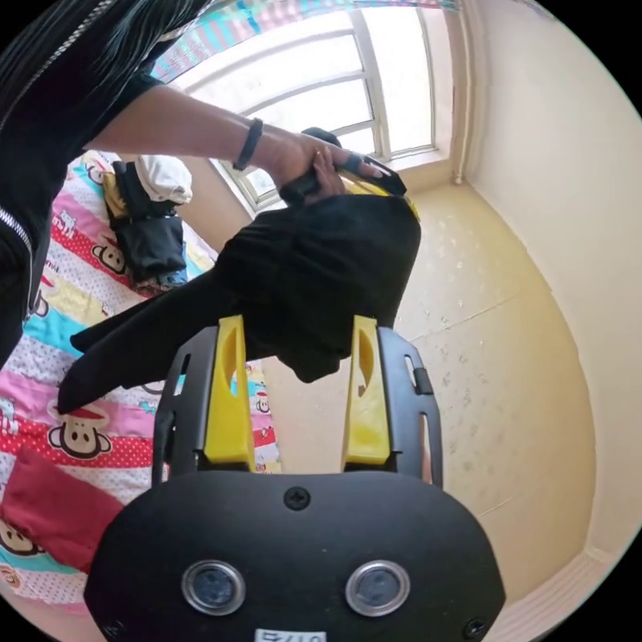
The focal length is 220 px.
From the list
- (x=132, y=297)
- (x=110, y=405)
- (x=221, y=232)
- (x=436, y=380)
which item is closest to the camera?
(x=110, y=405)

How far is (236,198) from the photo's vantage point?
1.442 metres

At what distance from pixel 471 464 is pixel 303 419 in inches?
42.57

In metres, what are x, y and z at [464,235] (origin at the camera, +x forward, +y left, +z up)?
(1.557, -1.175, 0.688)

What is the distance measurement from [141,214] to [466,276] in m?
1.911

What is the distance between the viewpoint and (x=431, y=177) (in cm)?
174.2

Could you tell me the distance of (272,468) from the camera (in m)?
1.123

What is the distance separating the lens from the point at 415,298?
57.79 inches

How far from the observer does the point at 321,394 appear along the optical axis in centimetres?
137.0

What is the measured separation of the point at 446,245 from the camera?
1.560 metres

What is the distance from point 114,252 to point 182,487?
0.964 metres

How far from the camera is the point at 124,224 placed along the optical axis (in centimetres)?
59.2

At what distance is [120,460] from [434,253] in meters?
2.042

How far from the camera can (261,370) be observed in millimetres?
1470

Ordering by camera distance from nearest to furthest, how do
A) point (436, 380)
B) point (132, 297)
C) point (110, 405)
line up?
point (110, 405), point (132, 297), point (436, 380)

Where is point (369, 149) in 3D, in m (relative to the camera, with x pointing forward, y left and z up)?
(1.639, -0.459, 1.495)

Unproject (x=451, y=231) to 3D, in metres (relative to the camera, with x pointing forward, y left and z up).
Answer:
(1.597, -1.078, 0.725)

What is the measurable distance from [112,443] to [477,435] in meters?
1.684

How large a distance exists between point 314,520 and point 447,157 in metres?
2.451

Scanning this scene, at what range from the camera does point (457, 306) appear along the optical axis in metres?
1.373

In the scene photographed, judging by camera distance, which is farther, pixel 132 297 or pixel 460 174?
pixel 460 174

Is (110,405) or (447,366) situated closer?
(110,405)

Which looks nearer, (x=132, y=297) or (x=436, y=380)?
(x=132, y=297)
